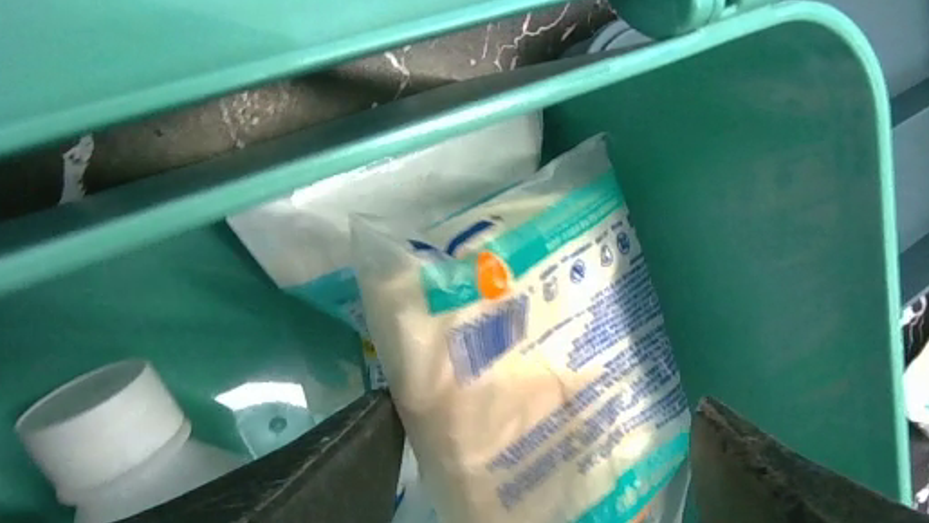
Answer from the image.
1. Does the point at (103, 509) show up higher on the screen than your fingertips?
No.
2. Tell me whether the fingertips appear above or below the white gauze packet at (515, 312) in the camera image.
The fingertips appear below the white gauze packet at (515, 312) in the camera image.
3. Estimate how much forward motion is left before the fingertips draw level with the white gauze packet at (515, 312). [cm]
Estimated 1.0 cm.
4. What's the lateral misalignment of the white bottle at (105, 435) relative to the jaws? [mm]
92 mm left.
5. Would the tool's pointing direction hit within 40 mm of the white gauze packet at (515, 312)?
yes
